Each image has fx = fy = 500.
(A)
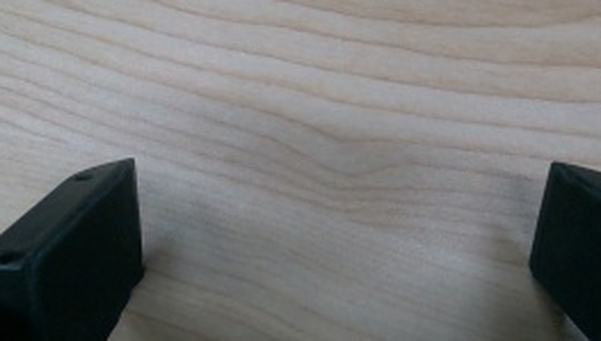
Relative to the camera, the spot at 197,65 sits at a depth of 125 millimetres.
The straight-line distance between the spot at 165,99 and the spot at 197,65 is 13 millimetres.
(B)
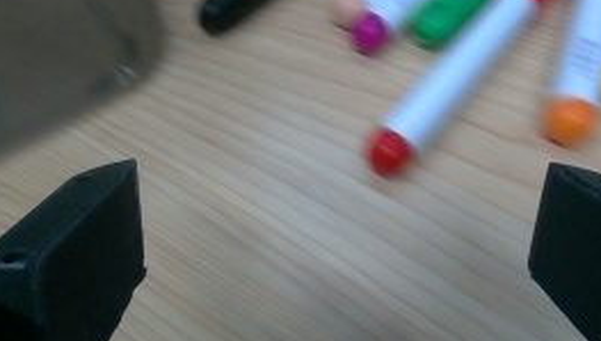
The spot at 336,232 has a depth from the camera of 154 millimetres.
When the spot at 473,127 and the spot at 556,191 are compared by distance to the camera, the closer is the spot at 556,191.
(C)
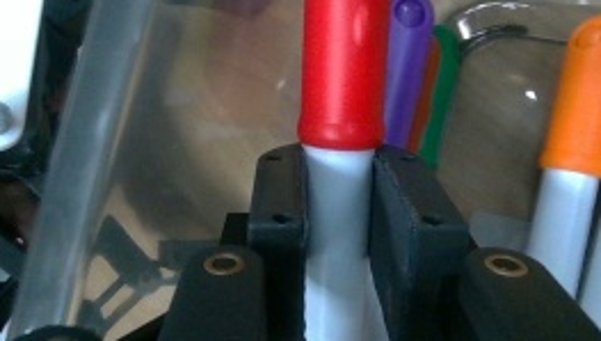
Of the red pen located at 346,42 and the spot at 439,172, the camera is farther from the spot at 439,172.
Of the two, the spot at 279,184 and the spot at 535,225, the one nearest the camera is the spot at 279,184.
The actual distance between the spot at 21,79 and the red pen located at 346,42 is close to 61 millimetres.
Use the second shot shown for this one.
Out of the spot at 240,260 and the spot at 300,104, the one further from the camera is the spot at 300,104.
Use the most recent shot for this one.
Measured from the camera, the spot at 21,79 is 91 millimetres away.
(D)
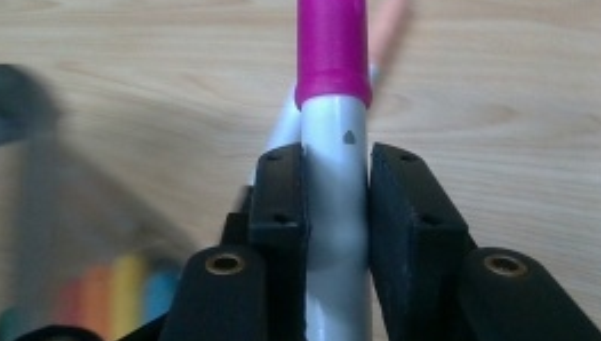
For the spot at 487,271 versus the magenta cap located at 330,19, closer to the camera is the spot at 487,271.
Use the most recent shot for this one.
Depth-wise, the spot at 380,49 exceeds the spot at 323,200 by 152 millimetres.
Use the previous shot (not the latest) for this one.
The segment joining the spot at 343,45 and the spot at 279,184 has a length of 28 millimetres.
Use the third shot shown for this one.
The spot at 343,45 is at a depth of 91 millimetres.
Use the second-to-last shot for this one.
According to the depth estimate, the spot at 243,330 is 60 millimetres from the camera.
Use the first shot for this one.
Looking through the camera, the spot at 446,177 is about 112 millimetres away.
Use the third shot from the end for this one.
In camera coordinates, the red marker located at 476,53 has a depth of 171 millimetres.
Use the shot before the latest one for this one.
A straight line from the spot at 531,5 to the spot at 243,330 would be 157 millimetres long.
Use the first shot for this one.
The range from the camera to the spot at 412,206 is 109 millimetres.
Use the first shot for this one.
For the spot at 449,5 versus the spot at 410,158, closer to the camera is the spot at 410,158.
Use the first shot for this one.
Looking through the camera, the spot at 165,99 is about 121 millimetres away.
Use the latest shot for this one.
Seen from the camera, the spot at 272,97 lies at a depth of 275 millimetres.
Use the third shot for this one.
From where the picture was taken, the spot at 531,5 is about 169 millimetres away.
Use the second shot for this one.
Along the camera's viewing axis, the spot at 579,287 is 80 millimetres out.
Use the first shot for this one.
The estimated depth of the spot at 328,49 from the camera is 128 millimetres.
